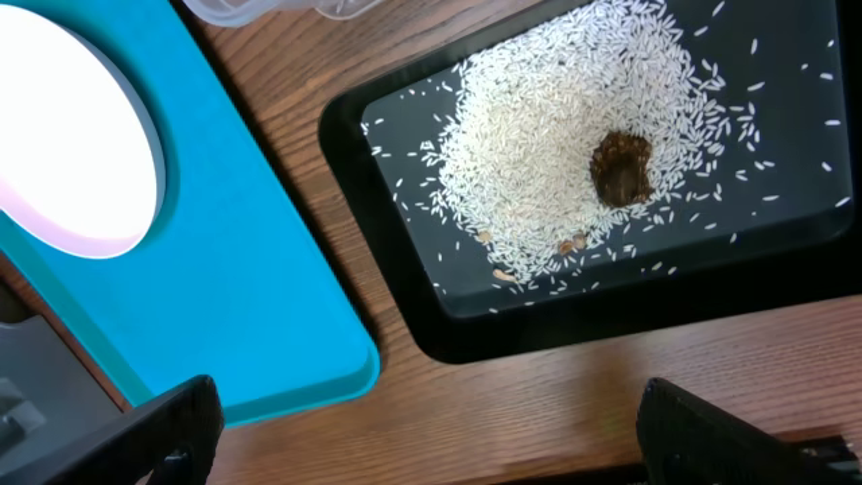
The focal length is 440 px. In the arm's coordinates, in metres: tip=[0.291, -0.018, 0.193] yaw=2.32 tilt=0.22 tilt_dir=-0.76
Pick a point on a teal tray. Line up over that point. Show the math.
Teal tray: pixel (220, 303)
Going straight down, the gripper lands at: (498, 164)
Offset right in the image: about -0.231 m
Offset up in the image: about -0.140 m
Image right, in the arm's axes = (cos(yaw), sin(yaw)) = (cos(2.32), sin(2.32)) = (-0.681, 0.732)
Image up, in the arm's axes = (-sin(yaw), cos(yaw)) = (-0.732, -0.681)
Move = offset right * image right + offset up * image up = -0.231 * (-0.681, 0.732) + (-0.140) * (-0.732, -0.681) = (0.260, -0.074) m
Target = tip + move = (0.291, -0.018) + (0.260, -0.074) = (0.551, -0.092) m
Length of the move = sqrt(0.260^2 + (-0.074)^2) = 0.270 m
Already lined up (within 0.02 m)? 0.270 >= 0.02, so no
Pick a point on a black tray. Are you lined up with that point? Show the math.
Black tray: pixel (788, 264)
Going straight down, the gripper lands at: (498, 164)
Offset right in the image: about 0.171 m
Offset up in the image: about -0.047 m
Image right, in the arm's axes = (cos(yaw), sin(yaw)) = (cos(2.32), sin(2.32)) = (-0.681, 0.732)
Image up, in the arm's axes = (-sin(yaw), cos(yaw)) = (-0.732, -0.681)
Move = offset right * image right + offset up * image up = 0.171 * (-0.681, 0.732) + (-0.047) * (-0.732, -0.681) = (-0.082, 0.157) m
Target = tip + move = (0.291, -0.018) + (-0.082, 0.157) = (0.209, 0.139) m
Length of the move = sqrt((-0.082)^2 + 0.157^2) = 0.177 m
Lined up (within 0.02 m)? 0.177 >= 0.02, so no
